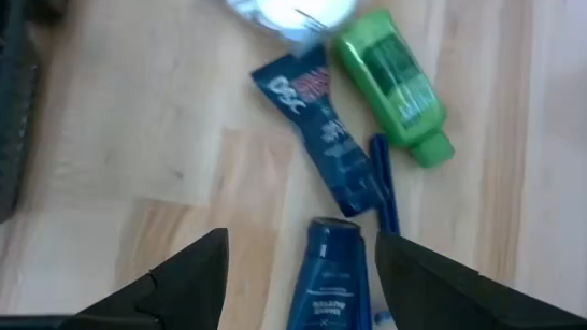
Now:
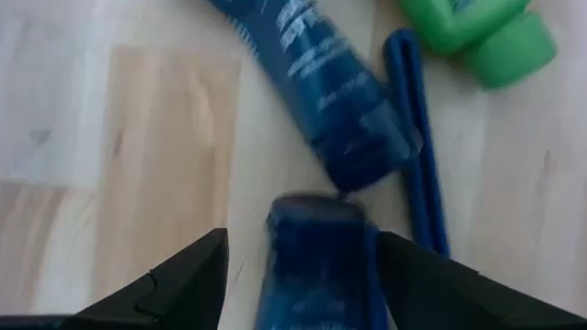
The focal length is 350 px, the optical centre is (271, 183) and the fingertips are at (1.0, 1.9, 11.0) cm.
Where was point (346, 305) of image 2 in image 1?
[350, 276]
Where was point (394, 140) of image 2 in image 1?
[376, 192]
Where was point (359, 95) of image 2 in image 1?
[360, 168]
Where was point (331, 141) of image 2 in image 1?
[346, 189]
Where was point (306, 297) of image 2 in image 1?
[328, 270]
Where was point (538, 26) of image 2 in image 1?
[445, 140]
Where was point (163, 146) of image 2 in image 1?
[247, 186]
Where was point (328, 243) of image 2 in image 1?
[343, 241]
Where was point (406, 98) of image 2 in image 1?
[381, 169]
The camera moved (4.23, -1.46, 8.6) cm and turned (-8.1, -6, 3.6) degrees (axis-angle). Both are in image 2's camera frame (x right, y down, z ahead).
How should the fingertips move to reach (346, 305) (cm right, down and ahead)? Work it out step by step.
In image 1: (350, 276)
Lens distortion: small
Corrected for the turn = (350, 276) rotated by (8.1, 6, -3.6) degrees = (391, 220)
Parallax in y = 220 - 305 = -85 px
Pixels from centre = 220 - 183 = 37 px
Depth = (focal length * move down - pixels from centre * move ahead) / parallax = (350 * (-1.46) - 37 * 8.6) / (-85) = (-511 - 318.2) / (-85) = -829.2 / (-85) = 9.8 cm
Right of the camera = (x - centre x) * depth / focal length = (346 - 271) * 9.8 / 350 = 2.1 cm
Down from the camera = (y - centre y) * depth / focal length = (305 - 183) * 9.8 / 350 = 3.4 cm
Offset = (right, down, depth) - fingertips = (2.1, 3.4, 9.8) - (1.0, 1.9, 11.0) = (1.1, 1.5, -1.2) cm
Between the fingers? maybe
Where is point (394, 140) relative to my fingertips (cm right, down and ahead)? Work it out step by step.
In image 1: (376, 192)
Lens distortion: small
Corrected for the turn = (376, 192) rotated by (8.1, 6, -3.6) degrees = (417, 134)
Parallax in x = 417 - 394 = 23 px
Pixels from centre = 417 - 271 = 146 px
Depth = (focal length * move right - pixels from centre * move ahead) / parallax = (350 * 4.23 - 146 * 8.6) / 23 = (1480.5 - 1255.6) / 23 = 224.9 / 23 = 9.8 cm
Right of the camera = (x - centre x) * depth / focal length = (394 - 271) * 9.8 / 350 = 3.4 cm
Down from the camera = (y - centre y) * depth / focal length = (140 - 183) * 9.8 / 350 = -1.2 cm
Offset = (right, down, depth) - fingertips = (3.4, -1.2, 9.8) - (1.0, 1.9, 11.0) = (2.4, -3.1, -1.2) cm
Between the fingers? no
